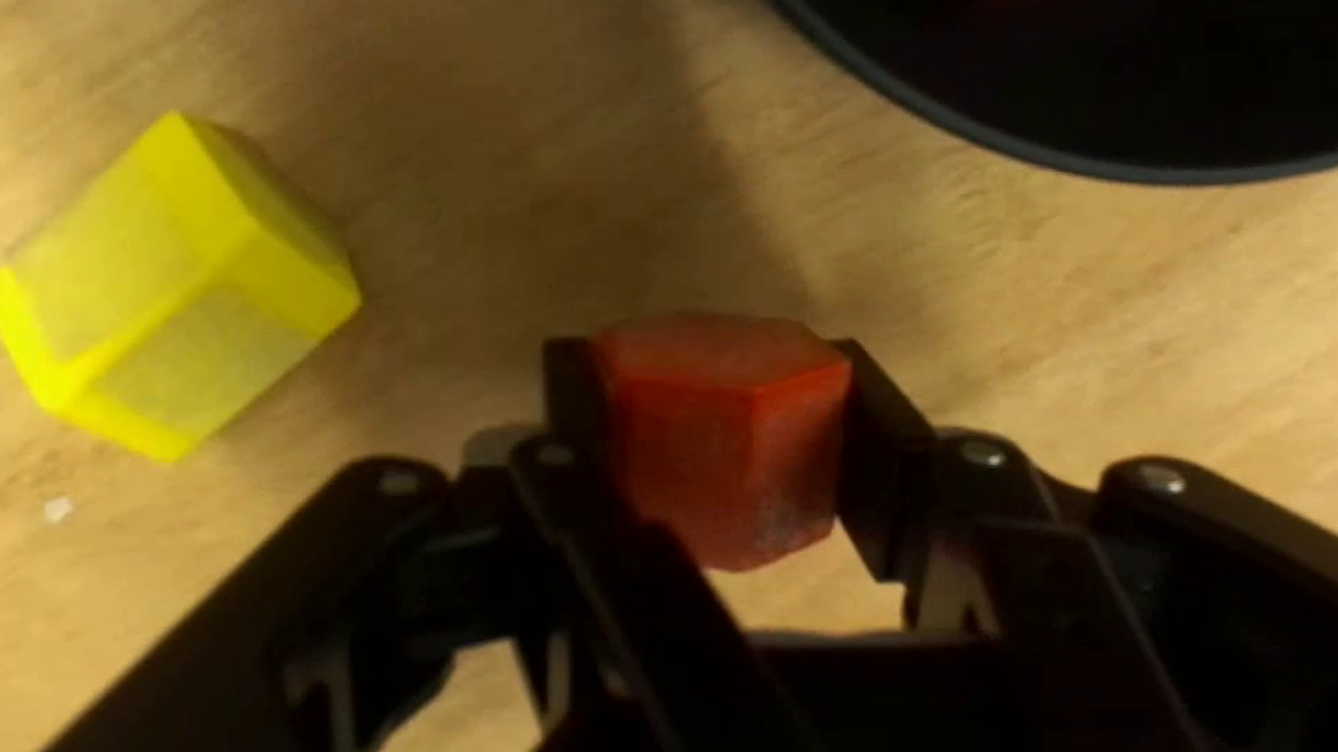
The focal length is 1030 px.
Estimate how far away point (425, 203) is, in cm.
17.8
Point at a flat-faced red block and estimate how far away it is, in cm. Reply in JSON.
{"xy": [726, 385], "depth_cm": 14.1}
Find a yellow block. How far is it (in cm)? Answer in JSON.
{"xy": [167, 298], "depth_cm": 14.1}
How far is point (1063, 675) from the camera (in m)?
0.081
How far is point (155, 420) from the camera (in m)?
0.147
